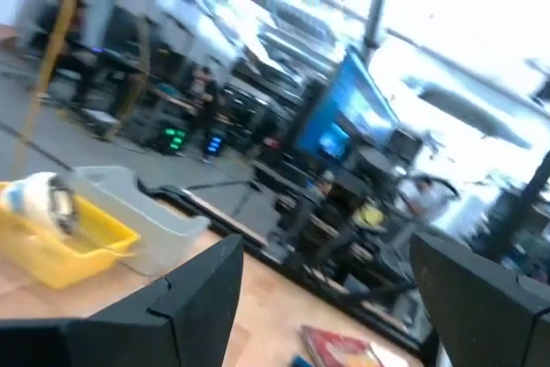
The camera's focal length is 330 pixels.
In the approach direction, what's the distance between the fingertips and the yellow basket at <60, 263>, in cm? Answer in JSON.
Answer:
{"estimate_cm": 20.9}
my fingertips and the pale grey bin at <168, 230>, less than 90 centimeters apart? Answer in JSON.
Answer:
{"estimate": true}
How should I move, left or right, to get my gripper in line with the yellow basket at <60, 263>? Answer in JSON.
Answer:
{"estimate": "left"}
